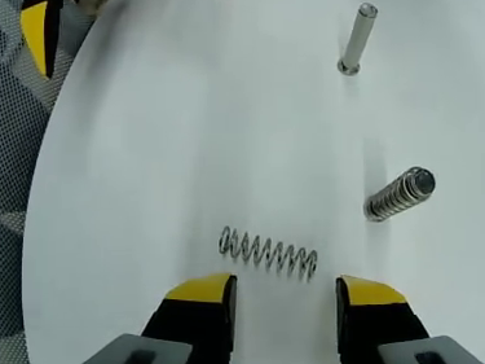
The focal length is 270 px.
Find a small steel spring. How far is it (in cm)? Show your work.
Position in the image: (242, 248)
Opposite edges: (219, 240), (316, 267)
Apparent size = √((316 - 219)² + (267 - 240)²) = 101 px
Real size ≈ 5.6 cm
Distance = focal length · real size / apparent size = 270 · 5.6 / 101 = 15.0 cm
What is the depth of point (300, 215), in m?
0.153
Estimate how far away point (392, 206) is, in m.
0.128
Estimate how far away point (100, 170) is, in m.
0.157
